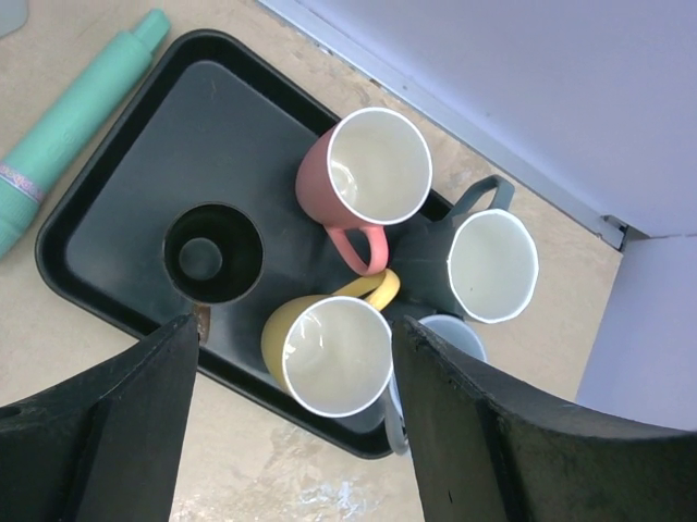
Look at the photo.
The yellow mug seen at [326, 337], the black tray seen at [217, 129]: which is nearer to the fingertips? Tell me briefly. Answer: Closest is the yellow mug.
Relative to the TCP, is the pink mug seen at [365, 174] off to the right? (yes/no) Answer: yes
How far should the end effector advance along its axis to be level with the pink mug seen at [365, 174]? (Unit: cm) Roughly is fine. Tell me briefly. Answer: 25 cm or so.
